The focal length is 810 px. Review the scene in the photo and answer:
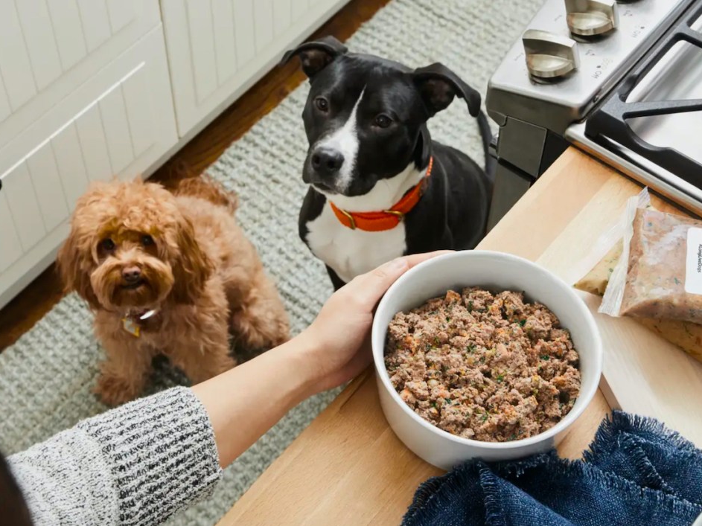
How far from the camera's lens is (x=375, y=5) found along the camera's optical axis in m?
2.32

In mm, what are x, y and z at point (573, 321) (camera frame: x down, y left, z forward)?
(52, -197, 717)

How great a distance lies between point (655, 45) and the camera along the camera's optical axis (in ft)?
3.01

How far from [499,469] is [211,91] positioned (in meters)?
1.44

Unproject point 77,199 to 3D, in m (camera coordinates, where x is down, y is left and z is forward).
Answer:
(-0.13, 0.58, 1.69)

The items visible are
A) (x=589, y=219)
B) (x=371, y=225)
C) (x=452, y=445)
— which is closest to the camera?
(x=452, y=445)

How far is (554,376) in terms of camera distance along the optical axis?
70 cm

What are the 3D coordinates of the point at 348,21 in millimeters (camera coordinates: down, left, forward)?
(-687, 9, 2293)

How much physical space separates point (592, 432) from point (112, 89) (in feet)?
4.00

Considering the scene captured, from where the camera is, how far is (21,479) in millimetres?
678

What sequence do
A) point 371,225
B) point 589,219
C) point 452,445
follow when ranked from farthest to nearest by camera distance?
point 371,225 → point 589,219 → point 452,445

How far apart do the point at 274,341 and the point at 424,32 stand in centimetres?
104

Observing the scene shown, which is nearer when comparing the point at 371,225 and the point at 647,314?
the point at 647,314

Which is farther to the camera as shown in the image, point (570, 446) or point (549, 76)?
point (549, 76)

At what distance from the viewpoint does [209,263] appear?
57.8 inches

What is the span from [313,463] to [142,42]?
45.4 inches

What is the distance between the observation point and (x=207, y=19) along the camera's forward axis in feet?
5.71

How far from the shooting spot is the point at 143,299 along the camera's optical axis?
140cm

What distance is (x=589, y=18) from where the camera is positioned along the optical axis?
920mm

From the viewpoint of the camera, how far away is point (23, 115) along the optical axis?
145 centimetres

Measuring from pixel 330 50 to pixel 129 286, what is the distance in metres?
0.52

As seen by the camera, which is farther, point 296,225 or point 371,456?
point 296,225

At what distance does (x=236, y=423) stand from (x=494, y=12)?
1794mm
